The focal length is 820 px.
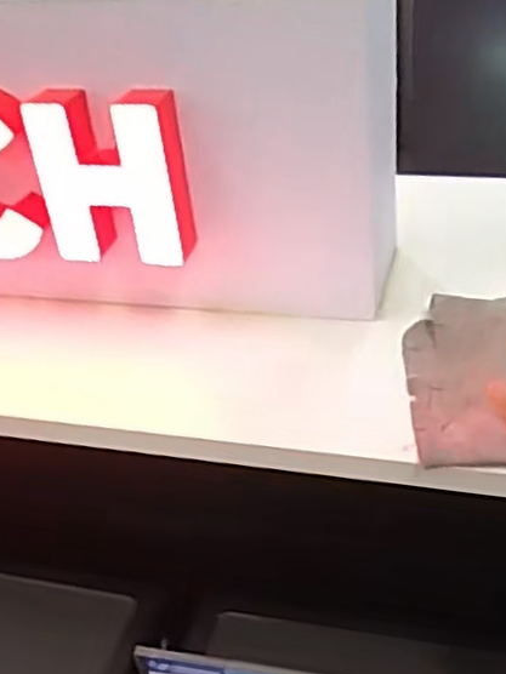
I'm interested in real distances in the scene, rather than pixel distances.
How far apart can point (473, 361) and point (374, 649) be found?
228mm

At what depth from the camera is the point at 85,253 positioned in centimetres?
53.1

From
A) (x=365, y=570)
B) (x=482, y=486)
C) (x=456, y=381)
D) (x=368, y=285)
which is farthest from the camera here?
(x=365, y=570)

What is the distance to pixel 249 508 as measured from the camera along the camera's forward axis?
629 millimetres

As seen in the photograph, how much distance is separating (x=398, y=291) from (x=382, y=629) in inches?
9.37

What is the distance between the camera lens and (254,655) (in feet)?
1.925

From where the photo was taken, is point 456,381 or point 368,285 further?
point 368,285

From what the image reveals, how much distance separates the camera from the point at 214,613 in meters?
0.604

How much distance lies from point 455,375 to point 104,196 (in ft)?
0.774

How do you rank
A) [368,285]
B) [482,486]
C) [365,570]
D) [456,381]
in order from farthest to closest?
[365,570] > [368,285] > [456,381] > [482,486]

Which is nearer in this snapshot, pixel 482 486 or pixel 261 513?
pixel 482 486

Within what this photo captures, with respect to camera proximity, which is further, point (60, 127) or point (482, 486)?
point (60, 127)

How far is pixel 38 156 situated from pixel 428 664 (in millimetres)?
411

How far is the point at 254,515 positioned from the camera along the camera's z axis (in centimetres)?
62.6

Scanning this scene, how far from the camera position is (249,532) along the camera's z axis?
62.5 centimetres

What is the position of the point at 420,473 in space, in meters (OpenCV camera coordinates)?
(0.087, 0.071, 0.421)

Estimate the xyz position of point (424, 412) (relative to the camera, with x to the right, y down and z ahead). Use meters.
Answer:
(0.095, 0.042, 0.452)

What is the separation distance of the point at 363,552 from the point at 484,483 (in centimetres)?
20.0

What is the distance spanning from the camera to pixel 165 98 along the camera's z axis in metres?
0.478

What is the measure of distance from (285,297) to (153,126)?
144mm

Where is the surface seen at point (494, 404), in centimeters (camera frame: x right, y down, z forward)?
(12.7, 3.5, 42.5)

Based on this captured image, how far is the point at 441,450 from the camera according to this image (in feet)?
1.385

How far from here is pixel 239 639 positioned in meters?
0.593
